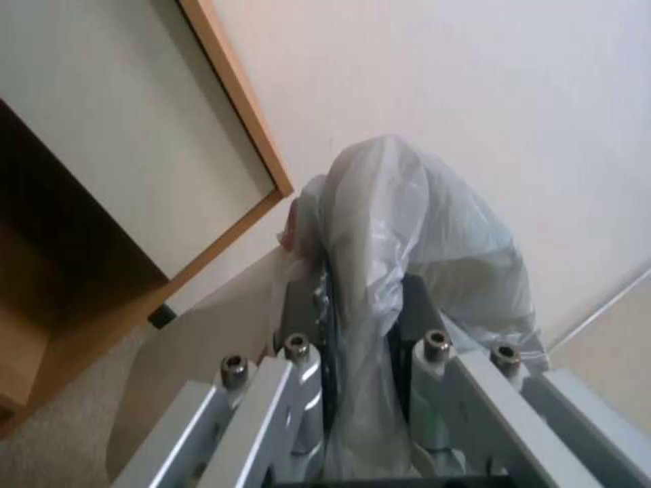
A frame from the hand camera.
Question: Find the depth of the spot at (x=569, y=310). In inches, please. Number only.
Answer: 34.6

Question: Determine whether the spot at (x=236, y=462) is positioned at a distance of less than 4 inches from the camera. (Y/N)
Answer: Y

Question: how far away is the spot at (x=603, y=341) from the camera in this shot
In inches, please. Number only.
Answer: 33.1

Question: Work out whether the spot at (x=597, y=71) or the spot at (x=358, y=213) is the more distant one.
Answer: spot at (x=597, y=71)

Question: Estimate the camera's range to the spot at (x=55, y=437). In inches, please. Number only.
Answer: 17.6

